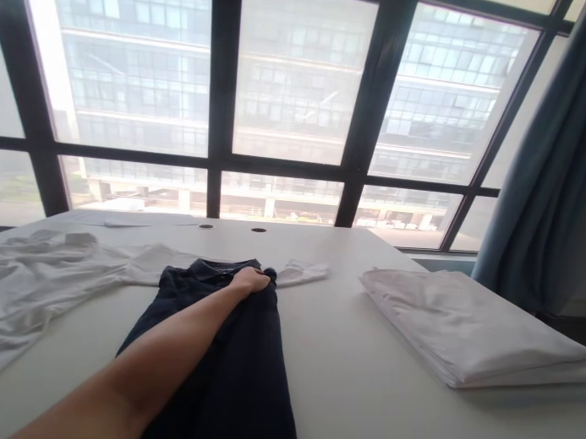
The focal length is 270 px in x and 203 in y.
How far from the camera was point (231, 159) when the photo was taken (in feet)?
5.151

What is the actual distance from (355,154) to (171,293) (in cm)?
138.8

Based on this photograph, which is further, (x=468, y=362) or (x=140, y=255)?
(x=140, y=255)

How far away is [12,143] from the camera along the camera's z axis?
1369 mm

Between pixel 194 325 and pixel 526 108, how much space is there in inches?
93.65

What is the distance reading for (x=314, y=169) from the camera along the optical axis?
5.261ft

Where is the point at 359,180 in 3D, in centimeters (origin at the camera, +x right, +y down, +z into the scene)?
(38.8, -30.0, 159.4)

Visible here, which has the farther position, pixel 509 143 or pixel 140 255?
pixel 509 143

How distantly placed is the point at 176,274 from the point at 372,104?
1.507 meters

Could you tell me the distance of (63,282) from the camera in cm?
51.2

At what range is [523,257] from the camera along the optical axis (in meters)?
1.728

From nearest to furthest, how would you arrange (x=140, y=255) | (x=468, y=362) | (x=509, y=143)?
1. (x=468, y=362)
2. (x=140, y=255)
3. (x=509, y=143)

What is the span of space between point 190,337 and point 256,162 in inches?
56.98

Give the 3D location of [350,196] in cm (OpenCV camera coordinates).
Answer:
(34.4, -18.1, 162.6)

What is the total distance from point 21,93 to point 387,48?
1.722 metres

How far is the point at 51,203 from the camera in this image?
1.465 metres

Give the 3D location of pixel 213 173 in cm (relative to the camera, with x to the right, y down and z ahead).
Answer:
(-44.7, -34.5, 157.2)

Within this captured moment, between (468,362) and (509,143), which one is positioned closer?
(468,362)

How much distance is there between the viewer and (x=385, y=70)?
148.5 cm

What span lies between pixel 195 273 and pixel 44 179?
1.367 meters

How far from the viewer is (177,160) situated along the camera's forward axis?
1.517m

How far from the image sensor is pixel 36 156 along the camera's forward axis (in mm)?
1367

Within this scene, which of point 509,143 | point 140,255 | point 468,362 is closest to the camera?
point 468,362
